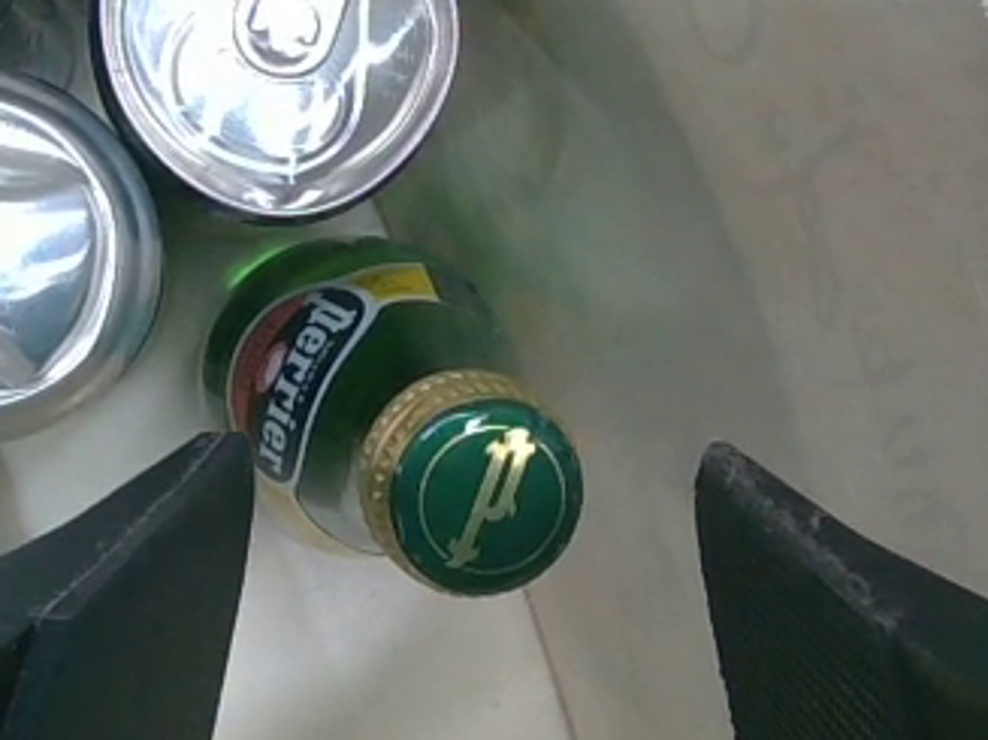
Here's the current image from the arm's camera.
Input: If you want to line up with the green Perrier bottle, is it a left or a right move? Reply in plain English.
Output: The answer is left.
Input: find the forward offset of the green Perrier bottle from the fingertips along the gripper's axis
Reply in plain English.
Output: 3.4 cm or so.
